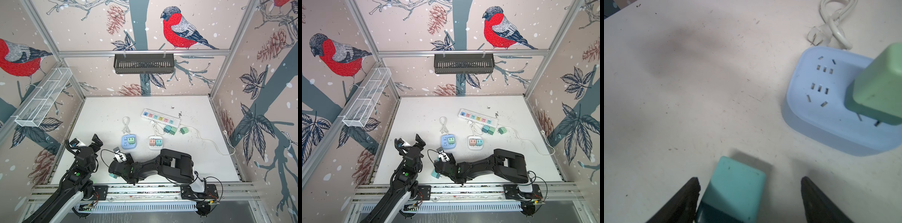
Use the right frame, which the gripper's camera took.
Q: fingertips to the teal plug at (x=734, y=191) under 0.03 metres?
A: yes
